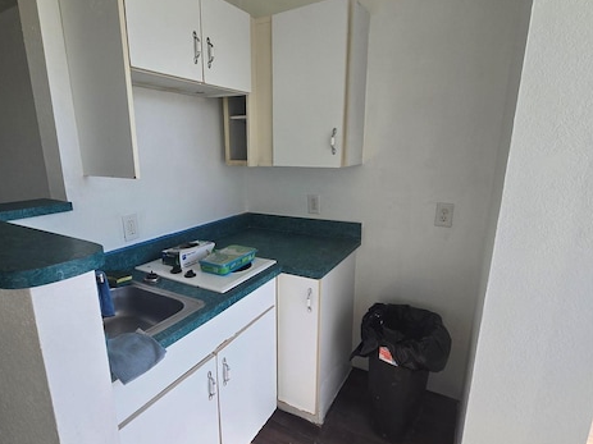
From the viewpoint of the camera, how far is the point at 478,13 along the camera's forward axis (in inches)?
61.5

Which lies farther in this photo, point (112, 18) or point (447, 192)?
point (447, 192)

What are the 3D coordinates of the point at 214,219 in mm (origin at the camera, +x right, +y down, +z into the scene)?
(-522, -13, 2029)

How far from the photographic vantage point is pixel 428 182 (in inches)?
69.9

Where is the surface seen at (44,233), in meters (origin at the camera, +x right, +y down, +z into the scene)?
(-0.59, 0.03, 0.72)

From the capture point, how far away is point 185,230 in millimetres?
1802

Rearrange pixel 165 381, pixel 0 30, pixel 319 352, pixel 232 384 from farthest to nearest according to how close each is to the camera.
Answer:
pixel 0 30 → pixel 319 352 → pixel 232 384 → pixel 165 381

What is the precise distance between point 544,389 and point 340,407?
40.4 inches

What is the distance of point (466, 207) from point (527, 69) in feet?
2.68

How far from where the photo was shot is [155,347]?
0.87 metres

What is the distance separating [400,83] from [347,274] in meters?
1.04

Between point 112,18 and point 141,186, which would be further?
point 141,186

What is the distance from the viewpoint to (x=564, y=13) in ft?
3.12

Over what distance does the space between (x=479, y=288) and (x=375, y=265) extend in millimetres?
538

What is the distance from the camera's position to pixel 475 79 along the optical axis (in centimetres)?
161

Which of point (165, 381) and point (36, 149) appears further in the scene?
point (36, 149)

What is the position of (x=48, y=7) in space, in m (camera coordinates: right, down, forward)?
(-0.89, -0.77, 1.12)

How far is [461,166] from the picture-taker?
1.70m

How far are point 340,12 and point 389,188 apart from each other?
0.89 m

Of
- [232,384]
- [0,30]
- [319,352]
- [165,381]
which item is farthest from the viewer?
[0,30]

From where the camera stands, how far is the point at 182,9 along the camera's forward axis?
1.28 meters

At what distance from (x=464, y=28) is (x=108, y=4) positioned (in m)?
1.49

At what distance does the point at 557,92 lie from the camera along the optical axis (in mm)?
986
